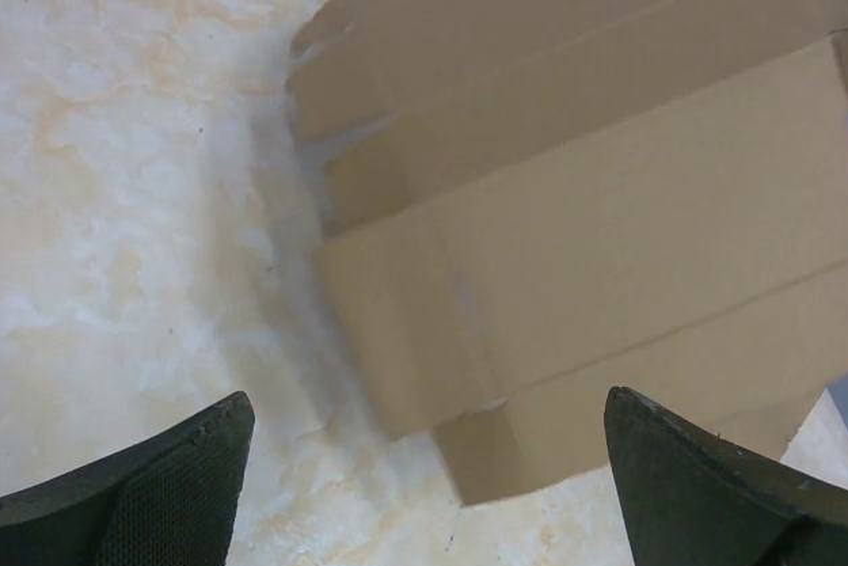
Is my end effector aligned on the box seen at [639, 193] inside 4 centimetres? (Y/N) N
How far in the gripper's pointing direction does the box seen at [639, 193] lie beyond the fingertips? 0.114 metres
